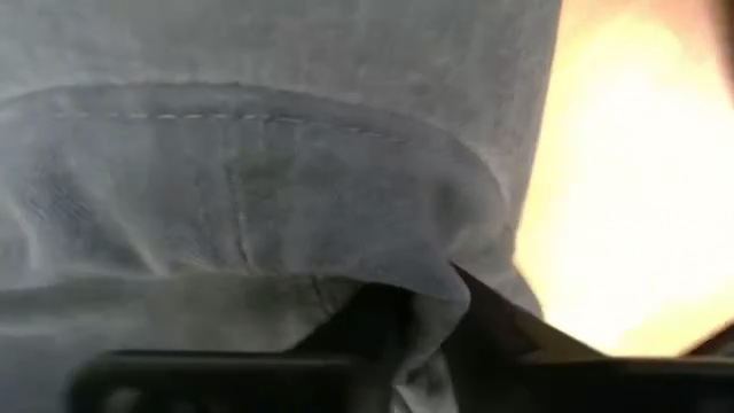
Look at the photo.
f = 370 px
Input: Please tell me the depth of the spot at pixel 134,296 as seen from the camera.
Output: ~4.0 in.
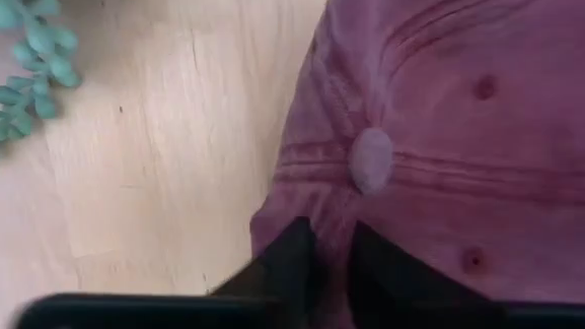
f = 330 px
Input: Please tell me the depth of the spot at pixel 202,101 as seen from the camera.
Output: ~6.1 in.
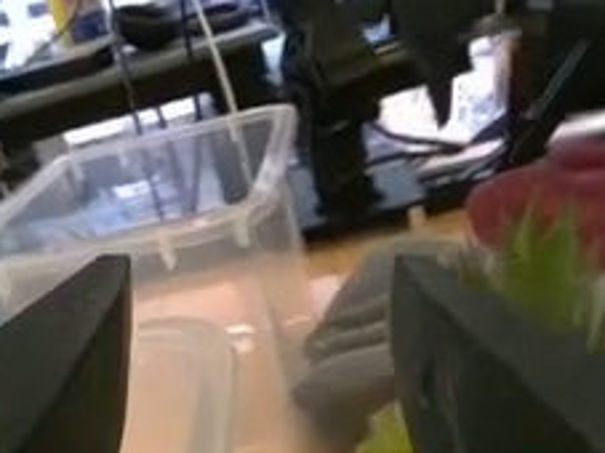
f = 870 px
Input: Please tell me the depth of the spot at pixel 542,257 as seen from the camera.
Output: ~14.2 in.
